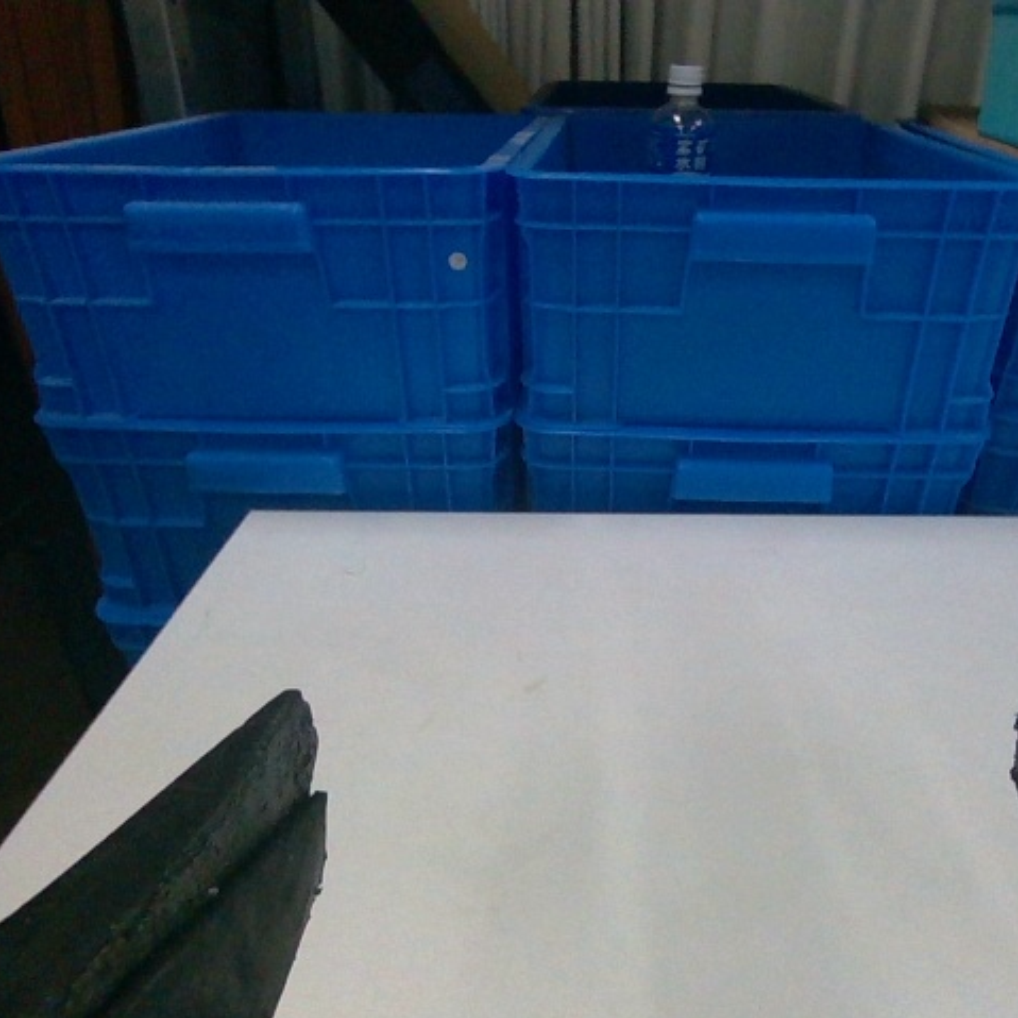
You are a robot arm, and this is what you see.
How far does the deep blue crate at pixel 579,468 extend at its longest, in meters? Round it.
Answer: 0.30 meters
